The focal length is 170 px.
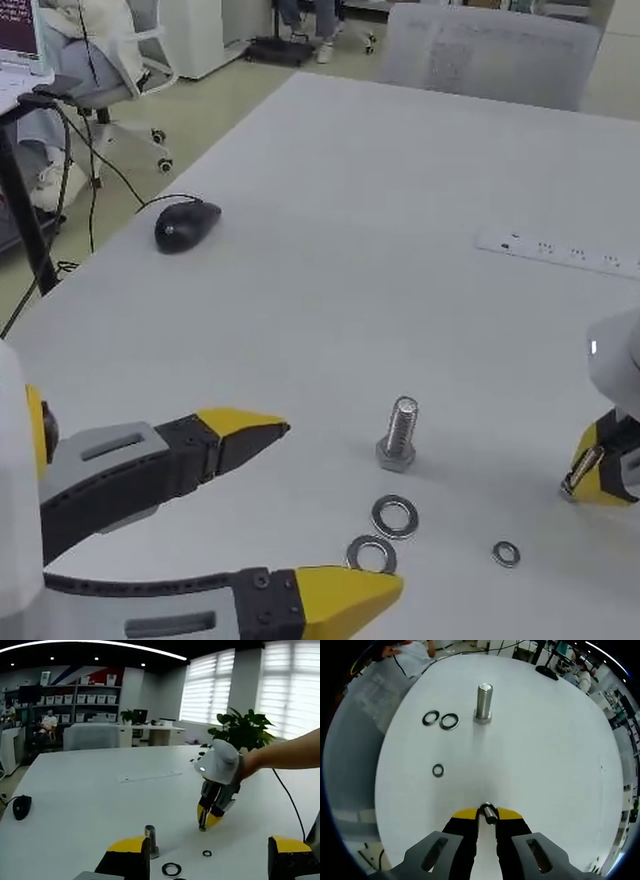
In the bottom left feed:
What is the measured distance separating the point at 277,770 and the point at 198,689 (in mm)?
3583

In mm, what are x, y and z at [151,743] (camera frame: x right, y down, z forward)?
(-191, -366, 3727)

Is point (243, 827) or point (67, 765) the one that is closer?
point (243, 827)

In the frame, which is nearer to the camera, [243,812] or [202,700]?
[243,812]

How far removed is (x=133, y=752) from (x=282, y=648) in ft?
9.745

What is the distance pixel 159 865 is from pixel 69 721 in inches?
199.43

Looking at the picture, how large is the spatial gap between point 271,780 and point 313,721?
1860mm

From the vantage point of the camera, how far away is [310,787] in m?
0.638

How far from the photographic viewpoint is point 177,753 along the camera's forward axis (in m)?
1.181

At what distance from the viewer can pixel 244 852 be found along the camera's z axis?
0.281 m

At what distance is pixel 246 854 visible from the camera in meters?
0.276

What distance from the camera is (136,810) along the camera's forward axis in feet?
1.478

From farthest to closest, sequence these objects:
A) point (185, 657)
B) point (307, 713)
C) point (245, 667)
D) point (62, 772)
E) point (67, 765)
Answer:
point (185, 657)
point (245, 667)
point (307, 713)
point (67, 765)
point (62, 772)

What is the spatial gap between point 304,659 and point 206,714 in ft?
8.276

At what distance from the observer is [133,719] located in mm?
3601

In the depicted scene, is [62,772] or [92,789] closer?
[92,789]

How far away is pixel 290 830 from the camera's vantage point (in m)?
0.330

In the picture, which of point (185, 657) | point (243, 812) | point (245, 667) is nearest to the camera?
point (243, 812)

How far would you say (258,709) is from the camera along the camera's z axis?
7.988 feet

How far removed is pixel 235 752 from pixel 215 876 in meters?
0.229

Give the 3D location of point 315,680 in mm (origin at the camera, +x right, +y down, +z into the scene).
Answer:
(2150, -1251, 1444)

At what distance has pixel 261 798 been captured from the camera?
0.544 metres

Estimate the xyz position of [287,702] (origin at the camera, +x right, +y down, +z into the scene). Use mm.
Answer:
(1906, -958, 1944)
